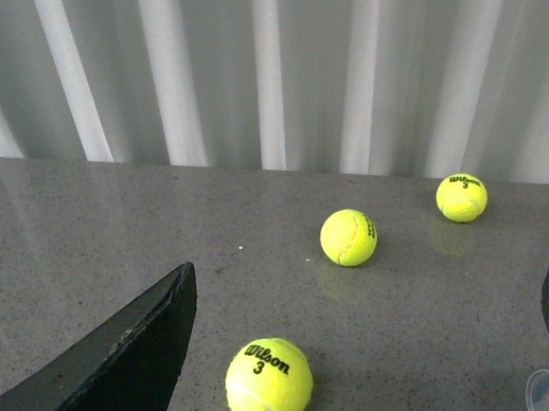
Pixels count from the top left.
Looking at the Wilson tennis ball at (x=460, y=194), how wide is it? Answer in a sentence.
Side to side, the width of the Wilson tennis ball at (x=460, y=194) is about 6.8 centimeters.
